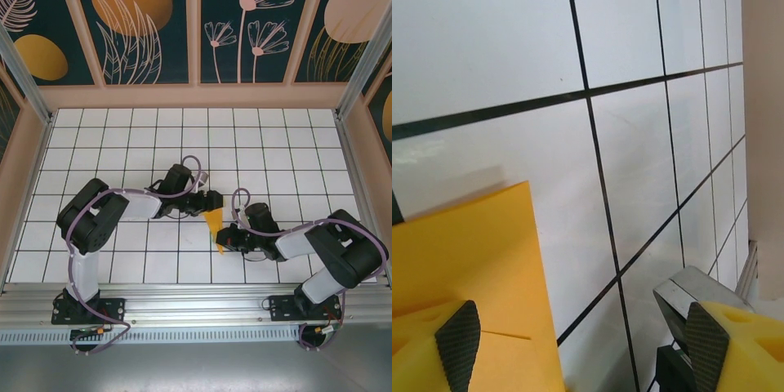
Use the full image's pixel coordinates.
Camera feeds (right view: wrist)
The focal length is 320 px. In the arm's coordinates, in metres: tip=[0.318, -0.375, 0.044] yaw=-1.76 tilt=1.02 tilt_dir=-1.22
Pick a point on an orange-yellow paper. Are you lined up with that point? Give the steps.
Orange-yellow paper: at (441, 254)
Spot straight below the gripper: (503, 294)
Error right in the picture: about -0.024 m
Error up in the picture: about 0.018 m
Picture right, in the arm's axes = (cos(yaw), sin(yaw)) = (cos(-1.76), sin(-1.76)) = (-0.188, -0.982)
Picture up, in the arm's axes = (-sin(yaw), cos(yaw)) = (0.982, -0.188)
Move = error right * picture right + error up * picture up = -0.024 * (-0.188, -0.982) + 0.018 * (0.982, -0.188) = (0.022, 0.020) m
Target = tip + move = (0.318, -0.375) + (0.022, 0.020) = (0.340, -0.355) m
Distance to move = sqrt(0.022^2 + 0.020^2) = 0.030 m
Lined up (within 0.02 m)? 0.030 >= 0.02, so no
